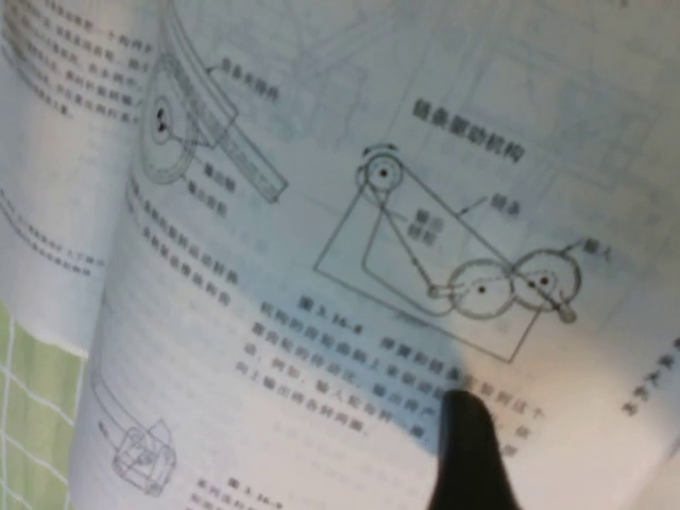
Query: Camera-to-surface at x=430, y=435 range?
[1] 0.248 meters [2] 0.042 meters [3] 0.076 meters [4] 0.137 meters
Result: [4] 0.137 meters
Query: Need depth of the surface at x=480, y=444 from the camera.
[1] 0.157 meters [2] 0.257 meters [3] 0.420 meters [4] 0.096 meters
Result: [4] 0.096 meters
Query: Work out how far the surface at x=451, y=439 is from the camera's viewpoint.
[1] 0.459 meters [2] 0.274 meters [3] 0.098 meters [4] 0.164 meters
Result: [3] 0.098 meters
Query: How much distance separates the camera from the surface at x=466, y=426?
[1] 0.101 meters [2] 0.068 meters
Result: [1] 0.101 meters
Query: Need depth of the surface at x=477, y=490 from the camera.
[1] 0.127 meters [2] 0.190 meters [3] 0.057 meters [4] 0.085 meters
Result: [4] 0.085 meters
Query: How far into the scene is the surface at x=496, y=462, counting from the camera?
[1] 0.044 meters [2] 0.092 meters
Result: [2] 0.092 meters
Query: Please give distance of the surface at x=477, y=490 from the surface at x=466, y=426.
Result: 0.017 meters
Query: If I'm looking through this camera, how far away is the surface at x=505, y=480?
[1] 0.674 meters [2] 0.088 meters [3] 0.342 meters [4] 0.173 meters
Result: [2] 0.088 meters
